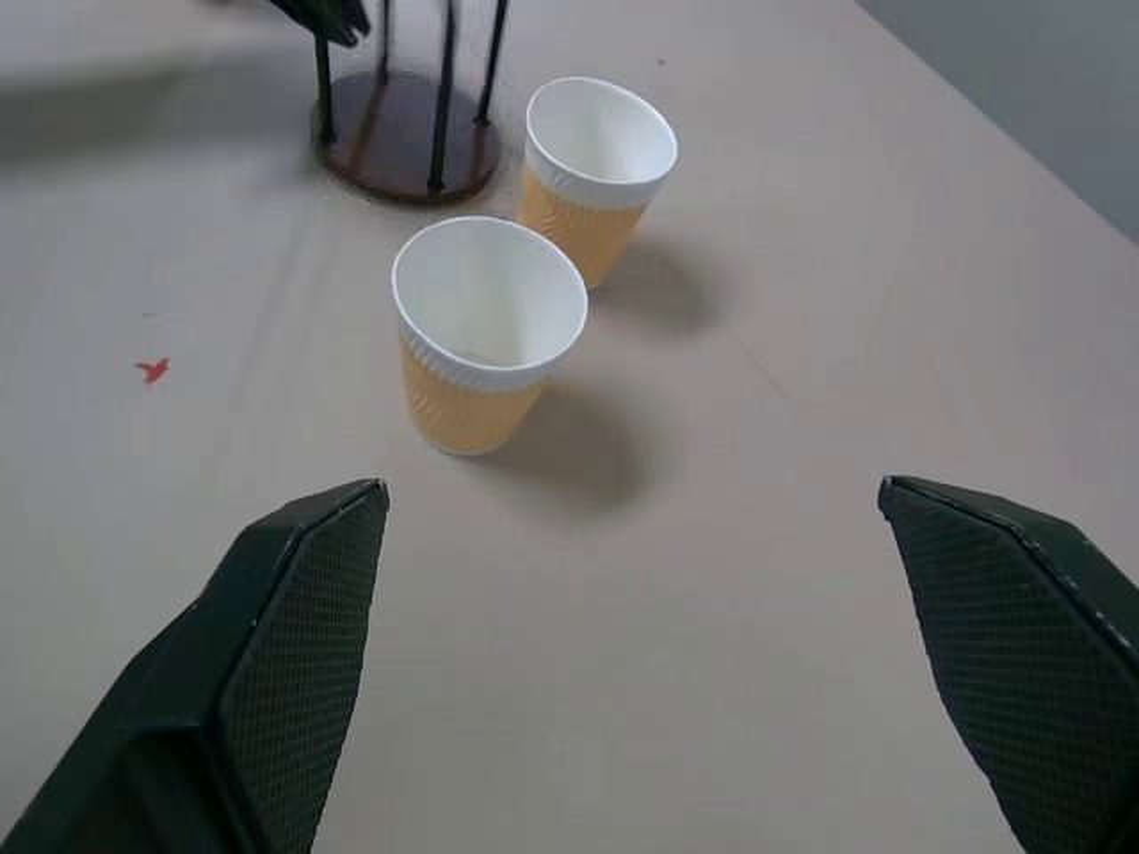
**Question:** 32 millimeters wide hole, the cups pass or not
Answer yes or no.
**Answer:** no

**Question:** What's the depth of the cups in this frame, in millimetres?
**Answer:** 330 millimeters

